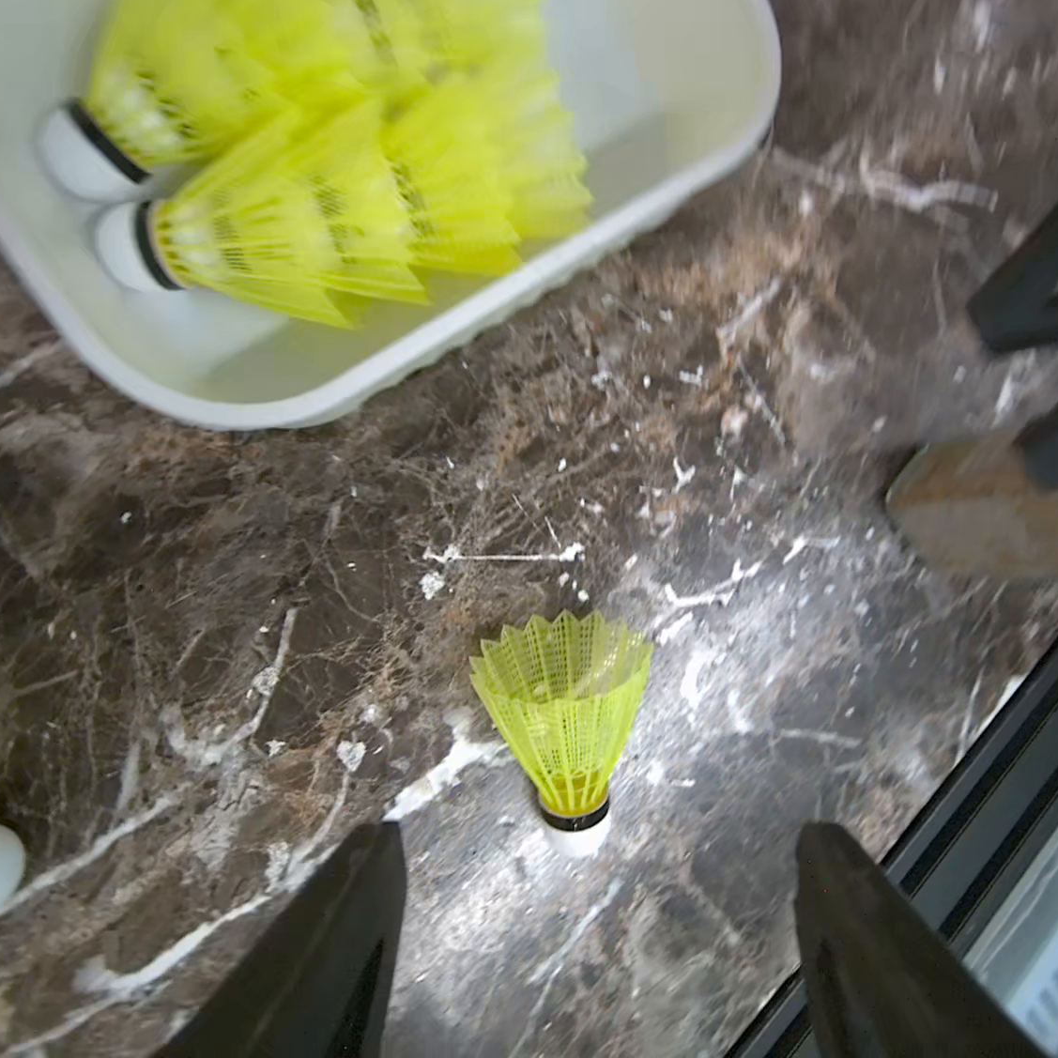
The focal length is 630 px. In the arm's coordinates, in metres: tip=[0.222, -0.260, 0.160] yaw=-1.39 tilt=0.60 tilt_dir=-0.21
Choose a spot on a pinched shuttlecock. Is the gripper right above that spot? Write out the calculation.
Pinched shuttlecock: at (576, 712)
Spot straight below the gripper: (500, 677)
Offset right in the image ~ 0.024 m
Offset up in the image ~ -0.008 m
Image right, in the arm's axes = (cos(yaw), sin(yaw)) = (cos(-1.39), sin(-1.39)) = (0.180, -0.984)
Image up, in the arm's axes = (-sin(yaw), cos(yaw)) = (0.984, 0.180)
Move = offset right * image right + offset up * image up = 0.024 * (0.180, -0.984) + (-0.008) * (0.984, 0.180) = (-0.004, -0.025) m
Goal = tip + move = (0.222, -0.260) + (-0.004, -0.025) = (0.218, -0.285) m
Length of the move = sqrt((-0.004)**2 + (-0.025)**2) = 0.025 m
Lined up (within 0.02 m)? 0.025 >= 0.02, so no
